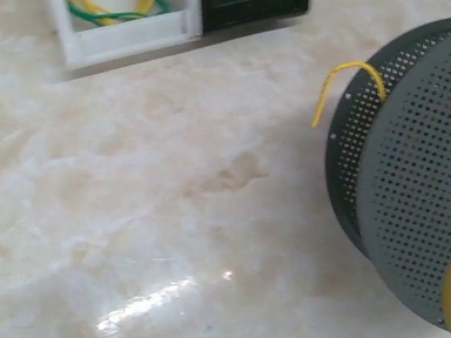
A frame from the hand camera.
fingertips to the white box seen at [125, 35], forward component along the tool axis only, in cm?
30.1
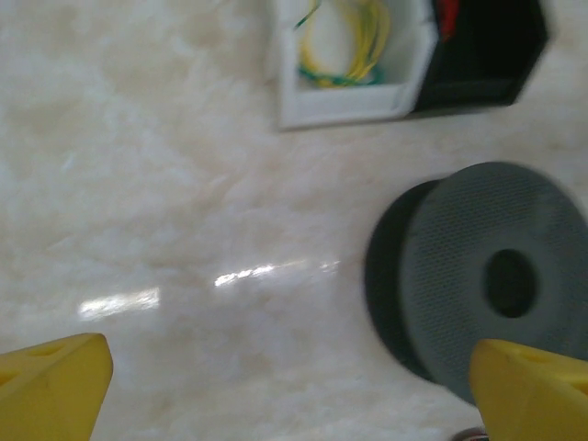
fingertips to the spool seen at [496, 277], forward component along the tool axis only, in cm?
20.6
